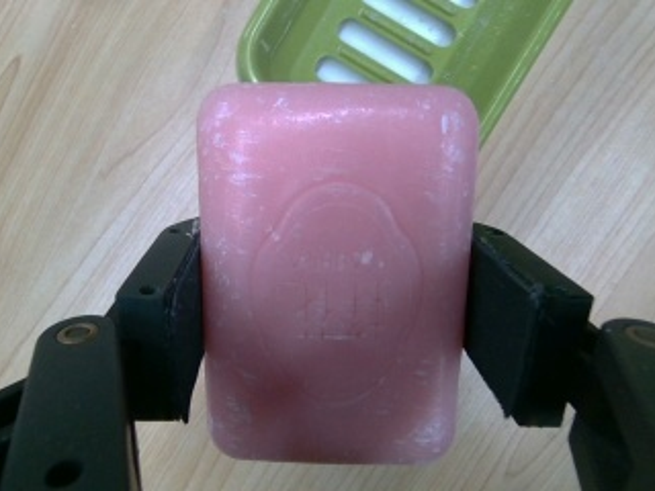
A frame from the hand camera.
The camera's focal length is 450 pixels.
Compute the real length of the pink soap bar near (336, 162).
2.7 inches
